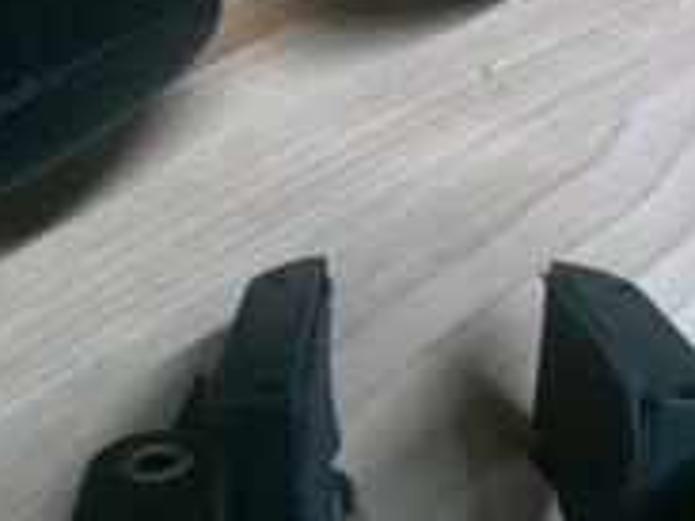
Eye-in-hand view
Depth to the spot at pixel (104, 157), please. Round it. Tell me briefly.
Close to 13 centimeters.
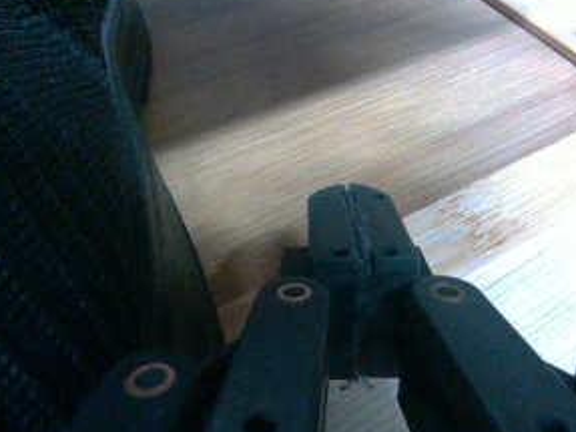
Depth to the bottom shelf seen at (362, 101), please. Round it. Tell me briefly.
Close to 15 centimeters.
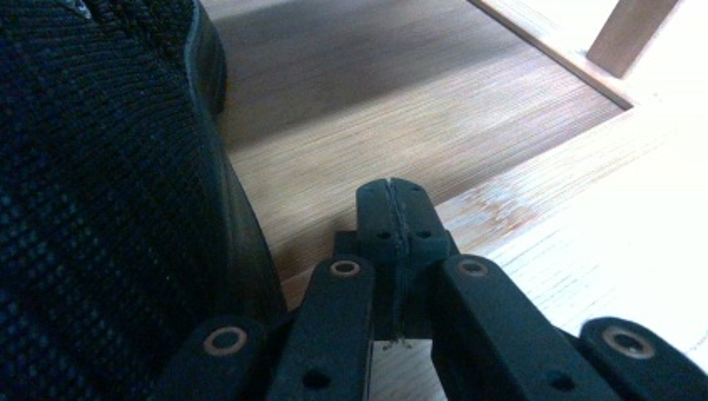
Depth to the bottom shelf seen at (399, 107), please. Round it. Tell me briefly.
Close to 15 centimeters.
